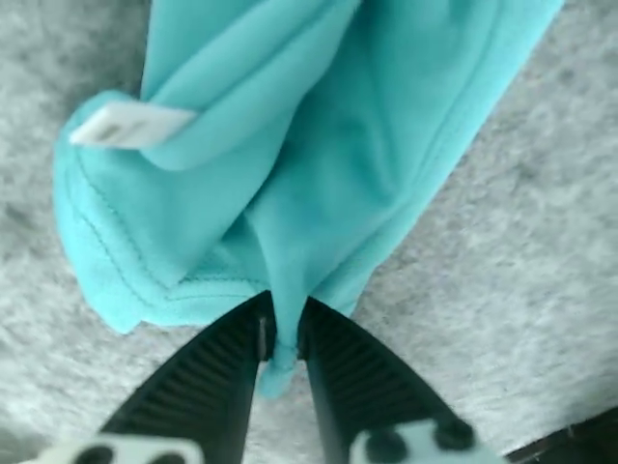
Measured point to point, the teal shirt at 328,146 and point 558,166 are 7.2 cm apart.
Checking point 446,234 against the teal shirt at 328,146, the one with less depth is the teal shirt at 328,146.
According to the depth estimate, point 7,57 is 10.4 cm from the camera.
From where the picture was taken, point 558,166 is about 13.0 cm away.
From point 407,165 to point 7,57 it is 10.1 cm.
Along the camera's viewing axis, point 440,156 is 11.5 cm out.
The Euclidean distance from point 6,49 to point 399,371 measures 11.8 cm.
